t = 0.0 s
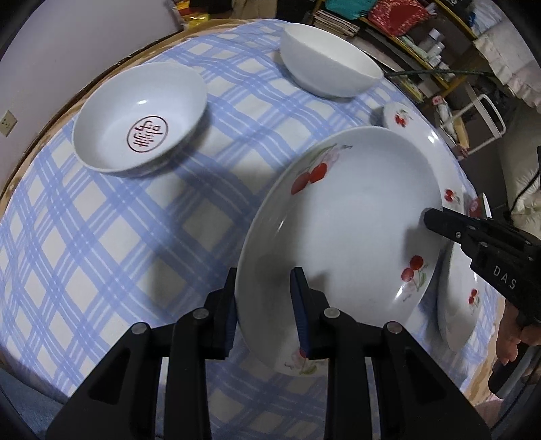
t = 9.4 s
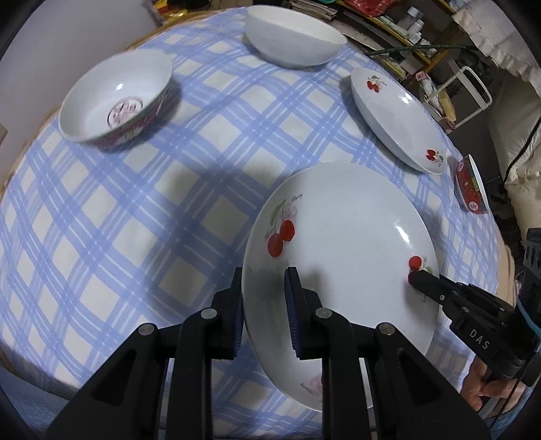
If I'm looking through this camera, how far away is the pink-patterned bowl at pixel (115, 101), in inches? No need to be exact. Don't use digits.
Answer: Six inches.
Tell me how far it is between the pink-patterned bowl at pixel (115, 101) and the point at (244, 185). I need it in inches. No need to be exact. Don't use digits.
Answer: Seven inches.
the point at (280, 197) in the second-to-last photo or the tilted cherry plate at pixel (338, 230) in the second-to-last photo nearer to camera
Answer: The point at (280, 197) in the second-to-last photo.
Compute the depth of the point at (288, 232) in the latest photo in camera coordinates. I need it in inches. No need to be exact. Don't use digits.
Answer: Five inches.
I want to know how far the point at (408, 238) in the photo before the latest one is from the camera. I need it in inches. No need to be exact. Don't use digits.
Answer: Six inches.
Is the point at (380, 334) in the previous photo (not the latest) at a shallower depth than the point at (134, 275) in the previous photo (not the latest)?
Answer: Yes.
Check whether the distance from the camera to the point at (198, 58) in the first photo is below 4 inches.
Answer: No.
